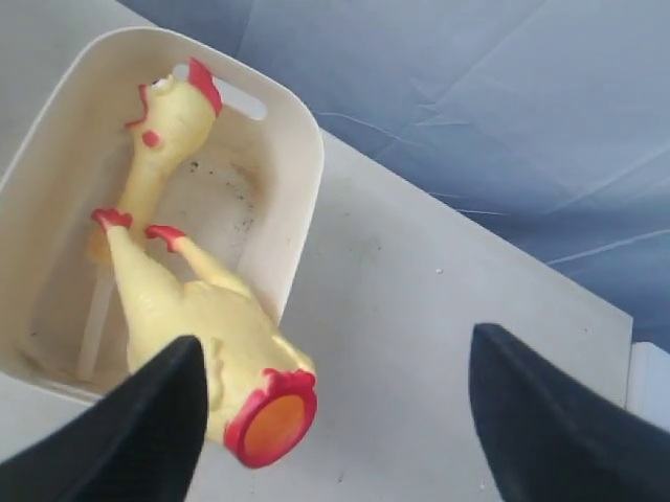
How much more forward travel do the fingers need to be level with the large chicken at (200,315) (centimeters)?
Approximately 14.2 cm.

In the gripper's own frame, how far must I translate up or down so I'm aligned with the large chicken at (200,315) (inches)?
In the end effector's frame, the vertical correction needed to align with the large chicken at (200,315) is 2.6 in down.

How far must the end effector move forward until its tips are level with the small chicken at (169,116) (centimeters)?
The small chicken at (169,116) is 27.8 cm ahead.

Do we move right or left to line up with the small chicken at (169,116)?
The small chicken at (169,116)? left.

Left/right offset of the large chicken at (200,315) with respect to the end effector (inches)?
2.8 in left to line up with the large chicken at (200,315).

